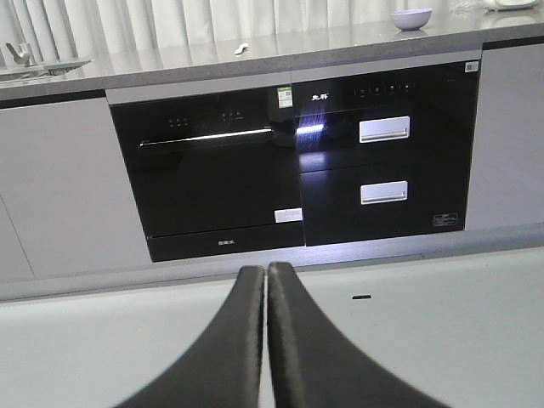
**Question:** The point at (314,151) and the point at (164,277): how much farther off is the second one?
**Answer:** 0.22 m

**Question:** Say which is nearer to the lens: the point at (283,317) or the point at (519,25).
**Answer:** the point at (283,317)

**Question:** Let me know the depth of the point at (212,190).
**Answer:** 1.48 m

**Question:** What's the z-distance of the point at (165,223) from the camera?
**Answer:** 1.54 m

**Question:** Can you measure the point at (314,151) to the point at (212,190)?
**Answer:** 0.38 m

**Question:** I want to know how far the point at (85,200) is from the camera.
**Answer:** 1.49 m

